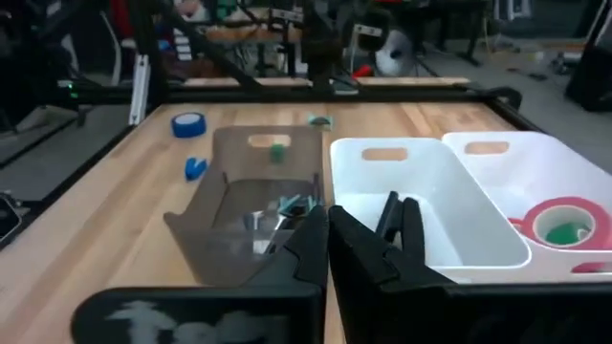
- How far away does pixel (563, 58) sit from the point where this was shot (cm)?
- Roughly 353.4 centimeters.
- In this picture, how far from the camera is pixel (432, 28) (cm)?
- Roughly 381.2 centimeters.
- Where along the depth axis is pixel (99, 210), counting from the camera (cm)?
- Roughly 38.9 centimeters.
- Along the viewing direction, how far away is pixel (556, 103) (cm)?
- Roughly 294.4 centimeters.
